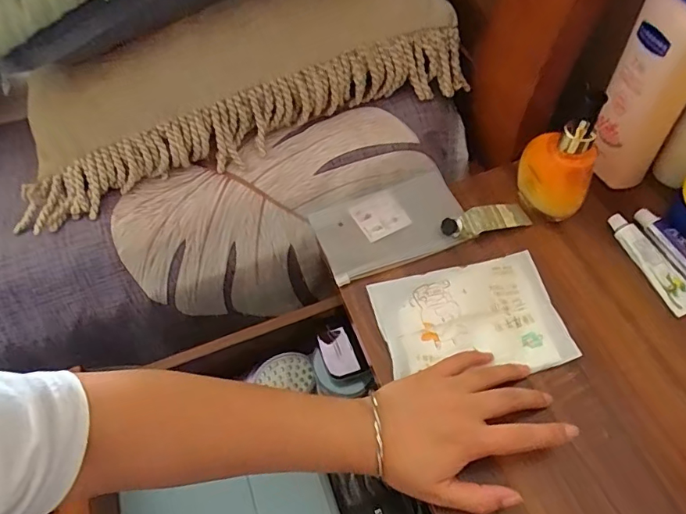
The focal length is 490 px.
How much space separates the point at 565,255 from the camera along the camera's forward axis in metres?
0.452

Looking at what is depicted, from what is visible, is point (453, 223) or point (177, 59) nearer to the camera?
point (453, 223)

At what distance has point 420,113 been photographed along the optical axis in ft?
1.772

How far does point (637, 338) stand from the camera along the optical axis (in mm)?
414

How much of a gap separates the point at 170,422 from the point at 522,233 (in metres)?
0.346

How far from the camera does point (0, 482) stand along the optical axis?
0.840ft

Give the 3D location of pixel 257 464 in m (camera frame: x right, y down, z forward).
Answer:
(-0.059, 0.144, 0.337)

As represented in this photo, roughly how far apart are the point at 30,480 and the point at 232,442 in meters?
0.116

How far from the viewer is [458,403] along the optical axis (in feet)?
1.160

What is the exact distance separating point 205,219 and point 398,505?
0.324 meters

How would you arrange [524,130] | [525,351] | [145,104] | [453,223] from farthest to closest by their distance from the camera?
[145,104]
[524,130]
[453,223]
[525,351]

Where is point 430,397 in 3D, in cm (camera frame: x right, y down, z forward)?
(6.5, 10.3, 35.9)

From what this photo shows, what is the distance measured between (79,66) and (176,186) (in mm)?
151

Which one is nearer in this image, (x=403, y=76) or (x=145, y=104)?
(x=403, y=76)

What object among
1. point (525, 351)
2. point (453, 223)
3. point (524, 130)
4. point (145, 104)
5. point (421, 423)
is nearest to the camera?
point (421, 423)

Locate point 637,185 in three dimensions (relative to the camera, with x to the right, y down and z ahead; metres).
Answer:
(0.303, -0.073, 0.501)

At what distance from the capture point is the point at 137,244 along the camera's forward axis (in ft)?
1.636

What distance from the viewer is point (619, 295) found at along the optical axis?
0.431 m

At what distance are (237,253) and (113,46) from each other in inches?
9.51

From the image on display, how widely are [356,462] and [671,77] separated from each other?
395mm

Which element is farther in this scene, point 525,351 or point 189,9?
point 189,9

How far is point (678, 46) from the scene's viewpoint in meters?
0.381

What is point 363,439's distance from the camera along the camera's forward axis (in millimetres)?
349
